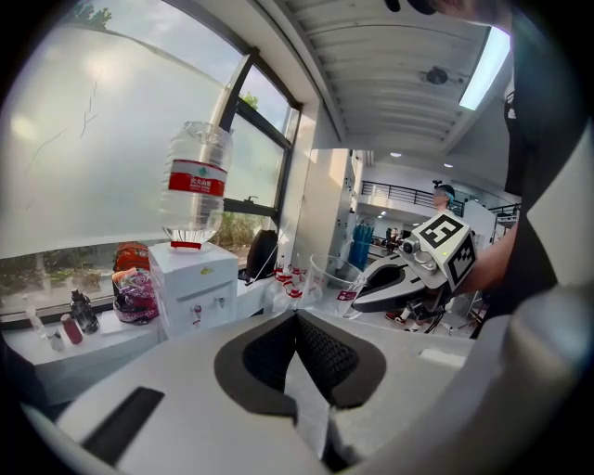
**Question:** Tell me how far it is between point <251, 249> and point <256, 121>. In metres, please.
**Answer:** Roughly 1.230 m.

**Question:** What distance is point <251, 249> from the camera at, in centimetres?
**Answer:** It's roughly 135.6 cm from the lens.

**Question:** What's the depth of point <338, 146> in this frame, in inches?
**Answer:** Close to 93.2 in.

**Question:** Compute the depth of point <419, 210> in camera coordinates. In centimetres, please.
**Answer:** I'd say 567.8 cm.

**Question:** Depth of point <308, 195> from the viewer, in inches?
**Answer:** Roughly 60.5 in from the viewpoint.

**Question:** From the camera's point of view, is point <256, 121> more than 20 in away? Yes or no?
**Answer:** yes

